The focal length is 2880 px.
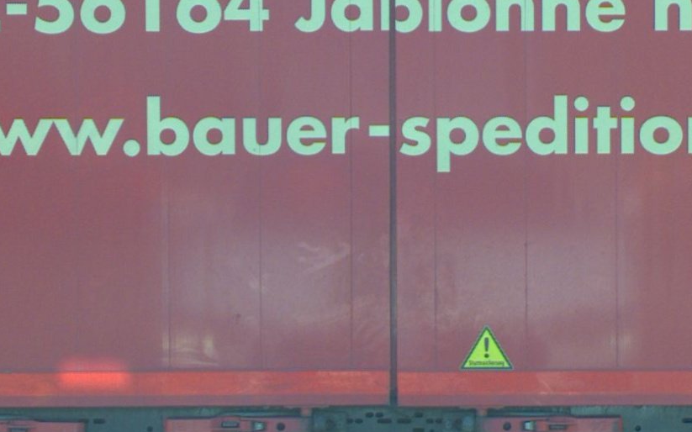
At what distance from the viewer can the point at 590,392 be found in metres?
6.28

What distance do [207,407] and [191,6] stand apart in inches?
34.5

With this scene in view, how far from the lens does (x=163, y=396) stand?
6.34 m

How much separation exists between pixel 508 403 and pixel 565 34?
2.76 feet

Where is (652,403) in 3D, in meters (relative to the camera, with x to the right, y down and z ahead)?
(0.67, 0.41, 6.28)

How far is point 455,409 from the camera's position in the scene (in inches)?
249

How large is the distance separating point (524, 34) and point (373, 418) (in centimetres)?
92

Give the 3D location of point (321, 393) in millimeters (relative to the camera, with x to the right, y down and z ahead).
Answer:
(-53, 386, 6308)

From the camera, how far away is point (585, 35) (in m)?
6.49

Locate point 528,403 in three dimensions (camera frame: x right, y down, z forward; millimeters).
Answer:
(399, 409, 6291)

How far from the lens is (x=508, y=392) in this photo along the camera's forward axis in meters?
6.29

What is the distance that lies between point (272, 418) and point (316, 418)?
112 millimetres

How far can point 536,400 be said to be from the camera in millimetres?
6312

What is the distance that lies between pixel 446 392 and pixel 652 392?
0.45 meters

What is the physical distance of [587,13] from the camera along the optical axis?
6.33 metres

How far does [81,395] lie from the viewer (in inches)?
250

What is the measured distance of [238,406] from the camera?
248 inches

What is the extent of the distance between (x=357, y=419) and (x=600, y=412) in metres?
0.55
